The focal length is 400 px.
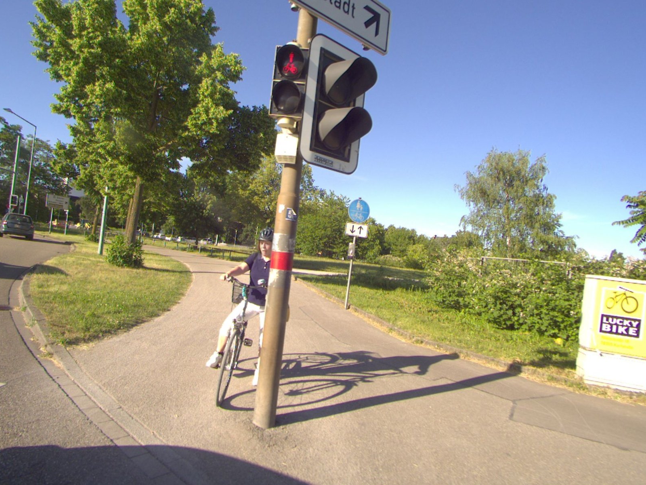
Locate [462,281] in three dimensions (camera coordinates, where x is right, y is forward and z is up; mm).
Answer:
(4685, 13681, -1252)

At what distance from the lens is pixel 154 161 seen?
42.1 ft

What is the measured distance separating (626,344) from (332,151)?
5.04 m

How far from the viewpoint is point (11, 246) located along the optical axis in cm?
1729

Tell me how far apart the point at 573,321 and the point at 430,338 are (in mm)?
3719

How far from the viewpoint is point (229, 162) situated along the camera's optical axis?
1320 centimetres

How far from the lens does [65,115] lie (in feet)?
36.0

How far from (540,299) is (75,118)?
1320 cm

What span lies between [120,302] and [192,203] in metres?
27.7

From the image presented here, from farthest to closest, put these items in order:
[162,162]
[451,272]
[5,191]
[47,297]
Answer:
[5,191] > [451,272] > [162,162] > [47,297]

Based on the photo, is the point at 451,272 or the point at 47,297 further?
the point at 451,272

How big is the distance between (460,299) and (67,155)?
29.6 meters

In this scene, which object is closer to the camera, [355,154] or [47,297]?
[355,154]

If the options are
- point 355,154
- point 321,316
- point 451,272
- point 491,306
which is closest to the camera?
point 355,154

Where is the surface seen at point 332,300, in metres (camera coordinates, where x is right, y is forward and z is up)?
(0.26, 11.70, -1.66)

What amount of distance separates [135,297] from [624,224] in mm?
11883

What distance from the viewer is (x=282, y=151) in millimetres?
3314

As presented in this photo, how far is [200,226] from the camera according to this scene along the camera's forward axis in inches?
1367

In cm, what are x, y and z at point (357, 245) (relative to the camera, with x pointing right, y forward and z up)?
(489, 5848, -44)

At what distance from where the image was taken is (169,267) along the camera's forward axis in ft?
53.4

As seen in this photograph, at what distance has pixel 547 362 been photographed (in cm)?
665

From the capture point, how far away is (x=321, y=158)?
10.7 ft

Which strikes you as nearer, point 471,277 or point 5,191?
point 471,277
